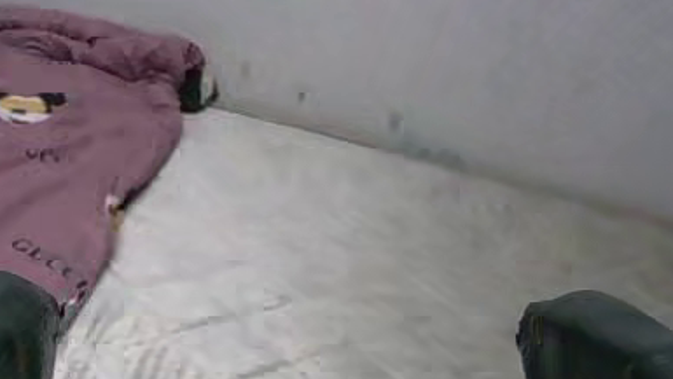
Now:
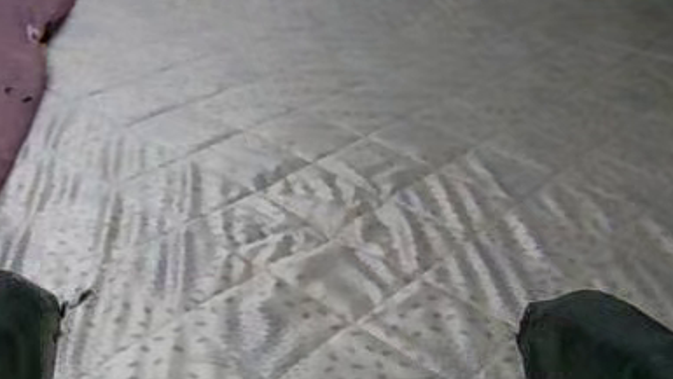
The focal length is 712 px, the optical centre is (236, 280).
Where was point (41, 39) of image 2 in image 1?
[118, 207]
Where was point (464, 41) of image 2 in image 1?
[551, 281]
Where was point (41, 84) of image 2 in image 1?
[102, 263]
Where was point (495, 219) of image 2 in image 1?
out of view
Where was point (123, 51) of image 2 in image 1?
[195, 233]
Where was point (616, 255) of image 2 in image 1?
out of view
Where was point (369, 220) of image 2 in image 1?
out of view
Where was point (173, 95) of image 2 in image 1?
[231, 300]
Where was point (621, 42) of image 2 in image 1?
out of view
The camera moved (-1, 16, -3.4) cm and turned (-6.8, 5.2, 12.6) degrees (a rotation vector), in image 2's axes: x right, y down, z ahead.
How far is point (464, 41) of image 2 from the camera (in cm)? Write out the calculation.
Same point in image 1: (551, 281)
Lens distortion: small
Without the rotation = (551, 281) rotated by (6.8, -5.2, -12.6) degrees = (464, 138)
Parallax in y = 138 − 41 = 97 px
Pixels from centre = 138 − 280 = -142 px
Depth = (focal length × move down − pixels from centre × move ahead) / parallax = (712 × 16 − (-142) × (-3.4)) / 97 = (11392 − 482.8) / 97 = 10909.2 / 97 = 112.5 cm
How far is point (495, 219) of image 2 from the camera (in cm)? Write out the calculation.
Same point in image 1: out of view, so can't triangulate
Depth by eye ≈ 69.5 cm
